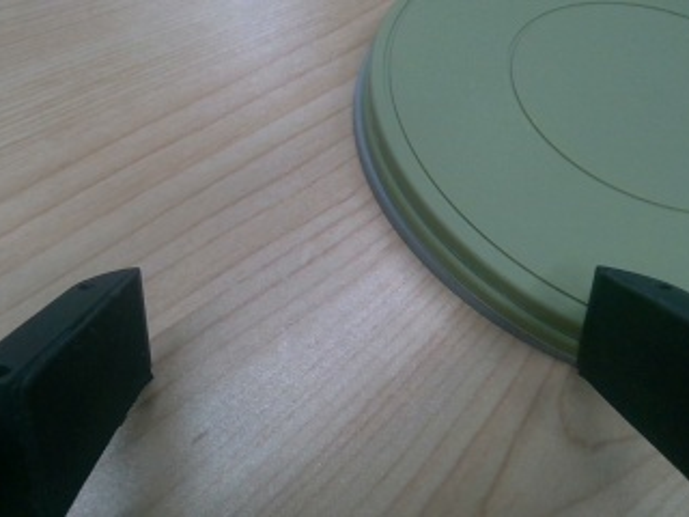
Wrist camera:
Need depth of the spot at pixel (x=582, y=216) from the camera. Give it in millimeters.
It's about 116 mm away.

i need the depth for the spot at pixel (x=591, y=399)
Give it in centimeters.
Somewhere near 11 cm.

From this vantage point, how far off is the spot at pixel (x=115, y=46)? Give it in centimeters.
Looks like 15 cm.

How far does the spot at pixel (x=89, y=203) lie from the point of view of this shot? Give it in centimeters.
About 12 cm from the camera.

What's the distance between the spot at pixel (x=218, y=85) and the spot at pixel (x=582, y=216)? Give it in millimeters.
Estimated: 111 mm.

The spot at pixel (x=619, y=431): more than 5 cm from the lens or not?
yes

